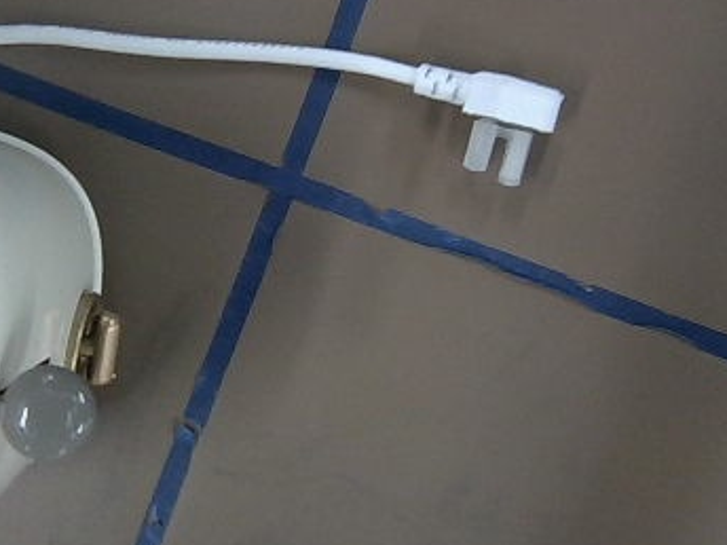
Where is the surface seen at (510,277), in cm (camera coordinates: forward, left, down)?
(39.6, -5.9, 0.2)

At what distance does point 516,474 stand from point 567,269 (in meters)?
0.086

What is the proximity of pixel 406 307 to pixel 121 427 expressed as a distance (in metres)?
0.124

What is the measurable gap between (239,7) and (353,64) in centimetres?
5.0

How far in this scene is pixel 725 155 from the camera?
1.309 ft

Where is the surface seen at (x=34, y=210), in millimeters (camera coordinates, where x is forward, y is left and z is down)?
(297, 102, -19)

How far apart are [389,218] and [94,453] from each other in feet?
0.495

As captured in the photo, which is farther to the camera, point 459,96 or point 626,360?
point 626,360

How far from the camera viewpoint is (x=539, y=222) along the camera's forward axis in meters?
0.395

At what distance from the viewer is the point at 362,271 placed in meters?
0.390

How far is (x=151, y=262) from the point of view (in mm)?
383

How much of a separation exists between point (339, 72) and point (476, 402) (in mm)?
143

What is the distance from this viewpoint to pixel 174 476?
0.391m

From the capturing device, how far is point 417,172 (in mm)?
388

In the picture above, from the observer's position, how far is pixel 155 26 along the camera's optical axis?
0.375 m

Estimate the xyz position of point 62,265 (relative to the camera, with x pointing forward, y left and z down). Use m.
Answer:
(0.313, 0.098, -0.002)

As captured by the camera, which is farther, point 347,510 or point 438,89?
point 347,510

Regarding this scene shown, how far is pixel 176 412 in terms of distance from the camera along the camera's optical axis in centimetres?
38.9

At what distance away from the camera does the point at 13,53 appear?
14.59 inches

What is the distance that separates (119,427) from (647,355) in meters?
0.215
